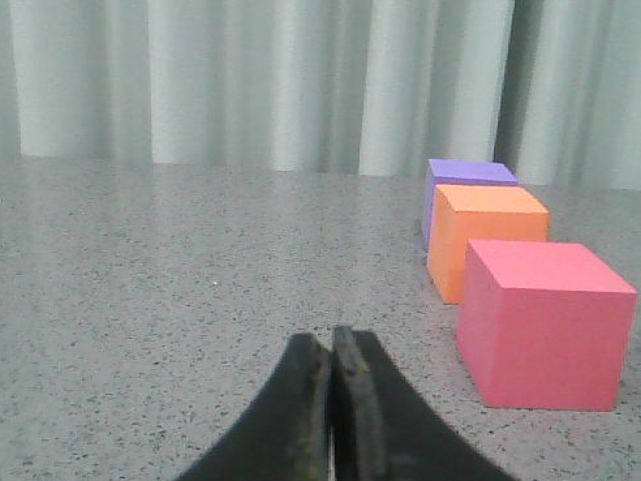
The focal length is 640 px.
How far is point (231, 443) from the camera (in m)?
0.081
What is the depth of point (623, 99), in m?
0.704
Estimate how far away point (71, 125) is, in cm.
71.6
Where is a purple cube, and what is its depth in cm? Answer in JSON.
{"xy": [442, 172], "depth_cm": 47.8}
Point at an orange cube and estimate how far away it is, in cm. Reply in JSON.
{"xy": [503, 213], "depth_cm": 38.0}
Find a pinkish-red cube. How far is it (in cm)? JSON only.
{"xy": [546, 310], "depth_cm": 27.9}
